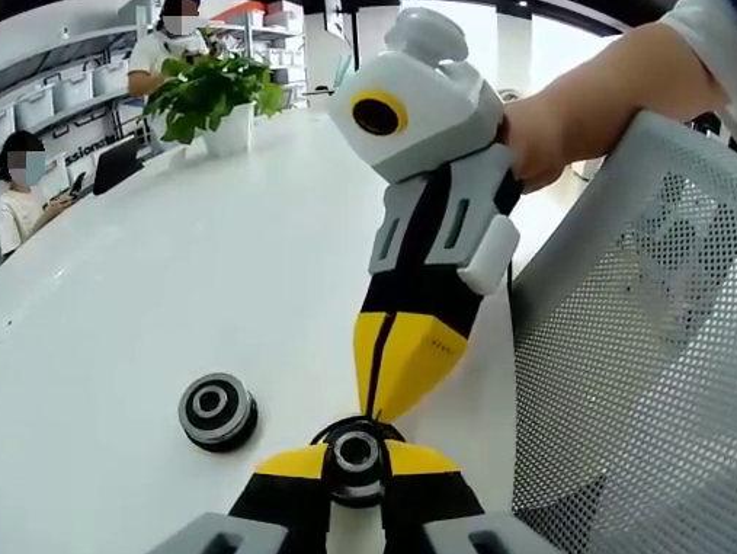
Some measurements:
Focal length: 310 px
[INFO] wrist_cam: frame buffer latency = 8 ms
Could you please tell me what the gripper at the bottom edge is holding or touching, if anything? A round black and metal part
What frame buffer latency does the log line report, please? 8 ms
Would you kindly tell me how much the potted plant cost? The photo can't show its price
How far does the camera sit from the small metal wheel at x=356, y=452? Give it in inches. 4.7
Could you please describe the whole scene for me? A white table is seen from a gripper with yellow and black fingers, and a similar hand-held gripper reaches in from the upper right. Round black and metal parts are at the near end of the table, with a grey mesh surface on the right. In the background there are a leafy potted plant, two people and shelves of storage bins.
